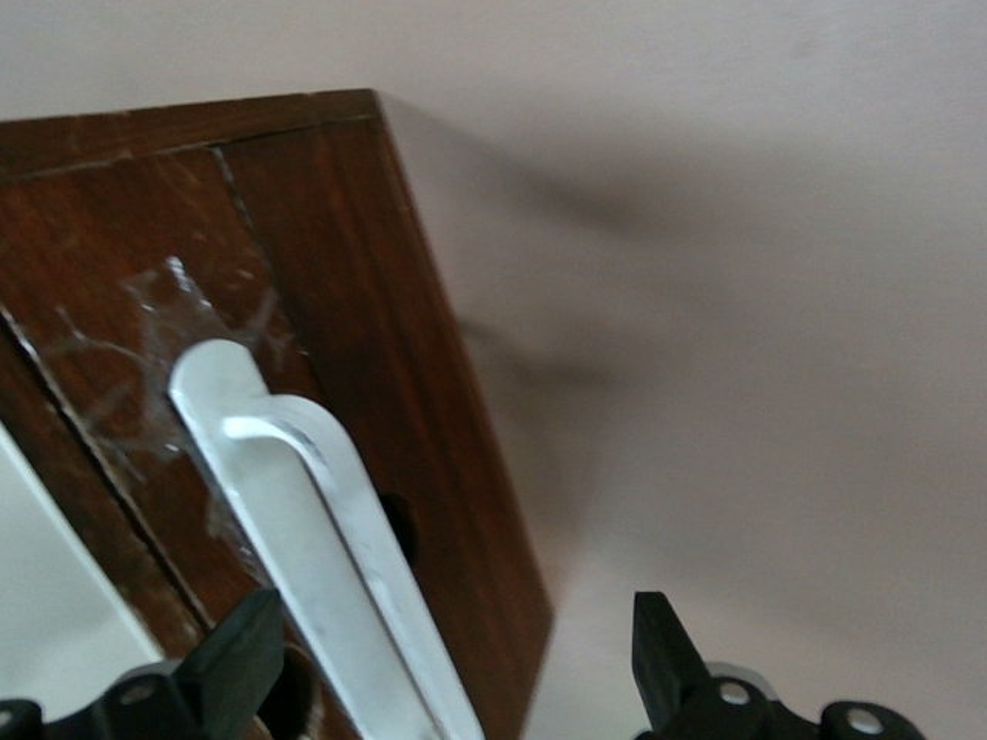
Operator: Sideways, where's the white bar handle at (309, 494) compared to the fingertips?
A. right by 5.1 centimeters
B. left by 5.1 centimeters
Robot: B.
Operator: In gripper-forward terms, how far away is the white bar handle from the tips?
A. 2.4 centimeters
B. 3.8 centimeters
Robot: B.
